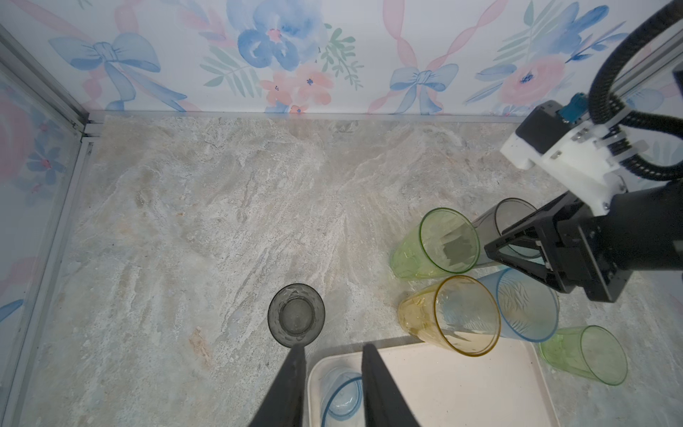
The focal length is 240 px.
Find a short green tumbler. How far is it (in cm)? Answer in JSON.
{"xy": [582, 350], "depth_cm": 34.6}
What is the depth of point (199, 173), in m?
0.438
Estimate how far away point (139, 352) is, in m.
0.334
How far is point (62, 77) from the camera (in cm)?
41.2
